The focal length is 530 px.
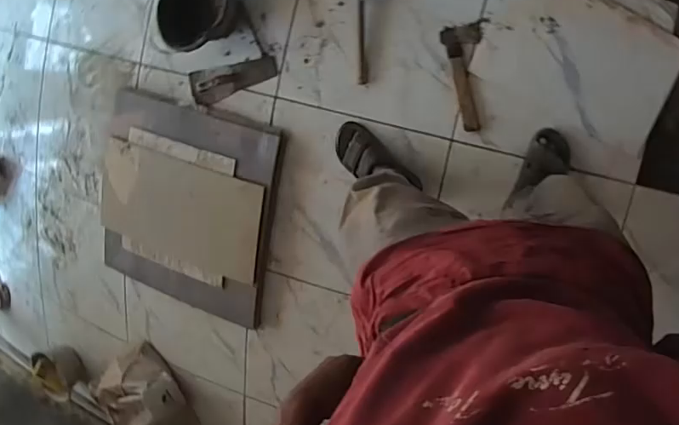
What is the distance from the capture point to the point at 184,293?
1765mm

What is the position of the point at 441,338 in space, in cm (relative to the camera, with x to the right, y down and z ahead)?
(7.0, 9.2, 36.9)

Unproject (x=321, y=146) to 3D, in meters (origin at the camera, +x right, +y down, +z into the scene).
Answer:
(-0.053, -0.184, 1.486)

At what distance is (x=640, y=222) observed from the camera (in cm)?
126.6

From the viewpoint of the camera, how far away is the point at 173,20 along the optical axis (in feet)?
4.632

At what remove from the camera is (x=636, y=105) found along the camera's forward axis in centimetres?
118.5

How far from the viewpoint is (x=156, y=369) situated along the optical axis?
72.57 inches

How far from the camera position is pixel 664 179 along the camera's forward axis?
1222mm

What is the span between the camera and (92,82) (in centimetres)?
174.7

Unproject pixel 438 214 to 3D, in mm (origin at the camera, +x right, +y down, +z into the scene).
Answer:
(151, 2, 788)

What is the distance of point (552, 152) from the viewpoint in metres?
1.260

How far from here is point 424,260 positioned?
58.5 cm
